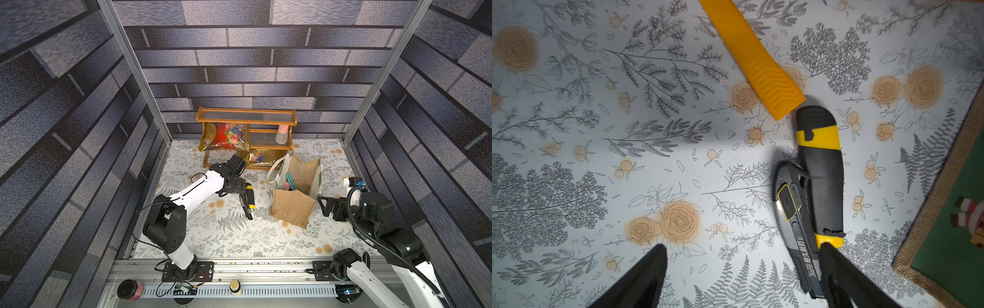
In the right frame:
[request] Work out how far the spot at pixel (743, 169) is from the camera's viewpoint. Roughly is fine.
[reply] About 18 centimetres.
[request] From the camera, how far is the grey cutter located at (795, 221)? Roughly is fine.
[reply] Around 17 centimetres.
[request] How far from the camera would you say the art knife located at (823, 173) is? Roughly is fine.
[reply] About 17 centimetres.
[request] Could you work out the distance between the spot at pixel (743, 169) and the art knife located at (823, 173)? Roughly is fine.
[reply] About 8 centimetres.
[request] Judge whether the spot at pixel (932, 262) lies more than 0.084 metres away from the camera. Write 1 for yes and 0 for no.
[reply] 1
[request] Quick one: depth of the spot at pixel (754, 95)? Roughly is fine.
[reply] It's 18 centimetres away.
